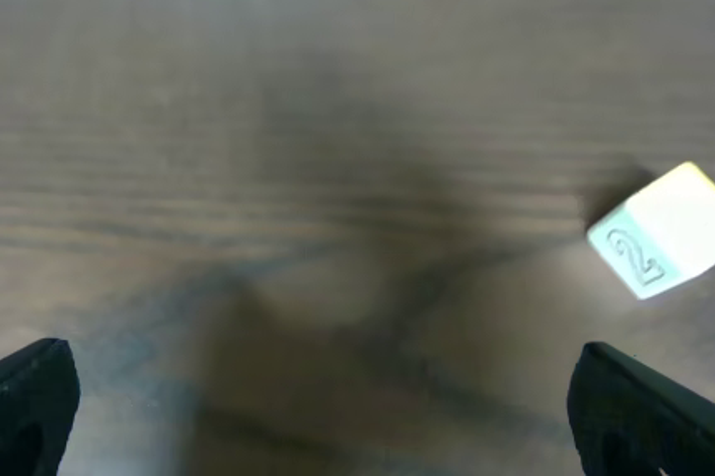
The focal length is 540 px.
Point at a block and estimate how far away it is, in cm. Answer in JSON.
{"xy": [677, 226], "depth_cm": 17.0}
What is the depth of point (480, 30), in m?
0.242
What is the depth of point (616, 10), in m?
0.249
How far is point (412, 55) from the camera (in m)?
0.235
